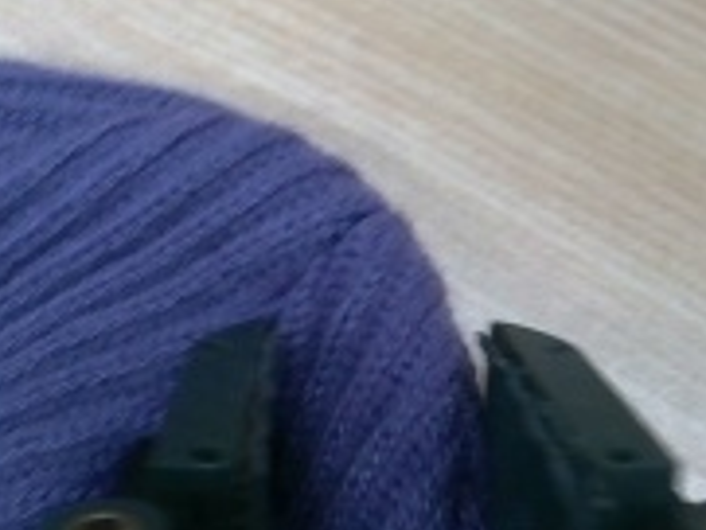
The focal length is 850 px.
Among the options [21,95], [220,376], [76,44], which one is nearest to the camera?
[220,376]

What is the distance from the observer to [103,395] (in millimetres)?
97

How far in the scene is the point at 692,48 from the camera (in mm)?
133

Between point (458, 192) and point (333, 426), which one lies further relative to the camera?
point (458, 192)

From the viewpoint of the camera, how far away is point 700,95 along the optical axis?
130mm

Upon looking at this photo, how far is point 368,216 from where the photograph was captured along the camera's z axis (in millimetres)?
106

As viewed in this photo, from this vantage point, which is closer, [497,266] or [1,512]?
[1,512]

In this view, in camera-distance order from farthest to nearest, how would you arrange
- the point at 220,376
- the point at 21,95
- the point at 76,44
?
the point at 76,44 > the point at 21,95 > the point at 220,376

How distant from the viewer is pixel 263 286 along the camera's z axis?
102mm

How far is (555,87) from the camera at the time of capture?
132 mm

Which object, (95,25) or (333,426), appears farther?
(95,25)

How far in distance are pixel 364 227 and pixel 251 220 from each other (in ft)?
0.046

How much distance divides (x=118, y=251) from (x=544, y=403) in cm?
5.5

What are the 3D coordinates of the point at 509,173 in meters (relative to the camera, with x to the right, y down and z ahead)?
(0.023, -0.013, 0.128)

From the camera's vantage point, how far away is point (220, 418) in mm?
77

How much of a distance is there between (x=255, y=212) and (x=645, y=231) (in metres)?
0.057

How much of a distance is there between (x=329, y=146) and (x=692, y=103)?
0.054 metres

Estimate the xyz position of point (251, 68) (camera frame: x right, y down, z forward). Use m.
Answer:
(-0.016, -0.031, 0.135)

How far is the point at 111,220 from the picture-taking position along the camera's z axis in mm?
106

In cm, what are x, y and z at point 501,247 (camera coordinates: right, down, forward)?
(2.1, -0.2, 12.5)

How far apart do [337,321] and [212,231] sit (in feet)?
0.065

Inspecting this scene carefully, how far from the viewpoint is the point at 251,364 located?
0.293ft
